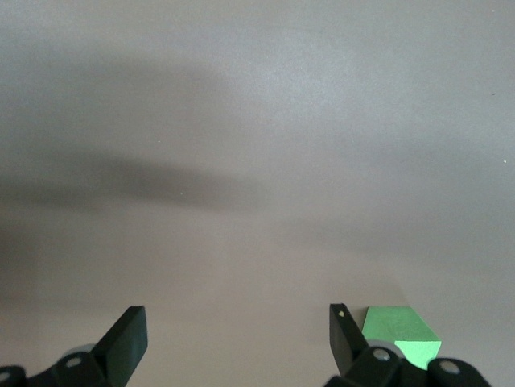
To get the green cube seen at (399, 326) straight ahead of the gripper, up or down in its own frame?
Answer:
down
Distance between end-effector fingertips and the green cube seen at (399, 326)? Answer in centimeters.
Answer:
28.6
